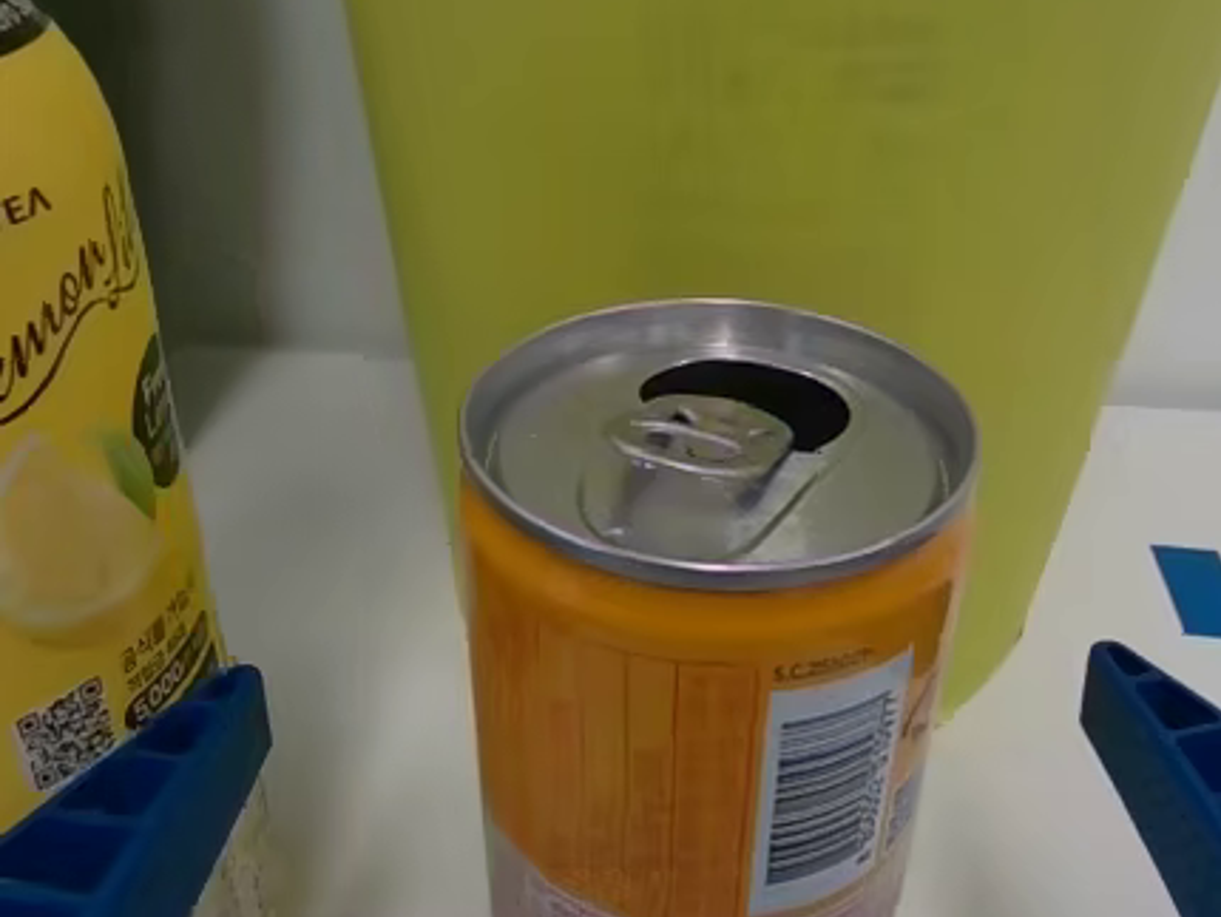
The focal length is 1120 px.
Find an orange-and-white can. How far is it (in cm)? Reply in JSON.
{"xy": [711, 623], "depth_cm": 9.3}
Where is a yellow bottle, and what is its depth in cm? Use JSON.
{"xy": [106, 597], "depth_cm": 13.2}
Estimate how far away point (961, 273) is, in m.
0.189
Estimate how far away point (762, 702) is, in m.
0.097
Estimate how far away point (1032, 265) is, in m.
0.195
